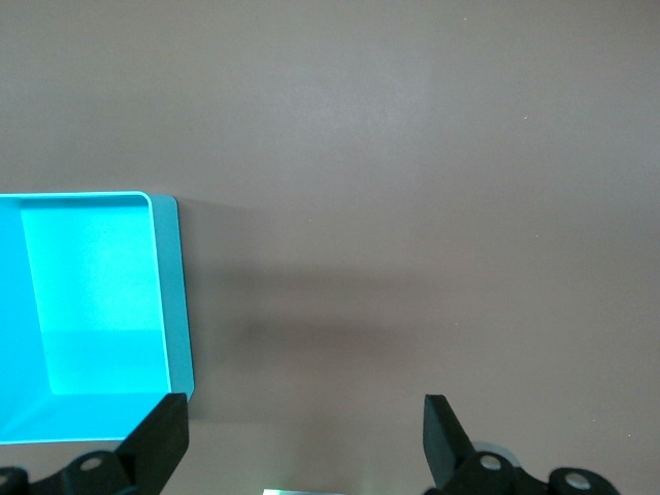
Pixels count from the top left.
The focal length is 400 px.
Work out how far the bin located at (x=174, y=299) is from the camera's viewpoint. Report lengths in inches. 21.1
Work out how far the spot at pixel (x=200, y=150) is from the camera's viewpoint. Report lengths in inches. 21.6
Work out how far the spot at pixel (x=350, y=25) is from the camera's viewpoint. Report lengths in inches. 20.5
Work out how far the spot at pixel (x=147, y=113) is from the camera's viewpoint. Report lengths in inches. 21.3
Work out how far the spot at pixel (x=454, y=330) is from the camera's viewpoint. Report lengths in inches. 23.6
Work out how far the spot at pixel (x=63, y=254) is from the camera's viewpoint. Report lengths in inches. 22.7
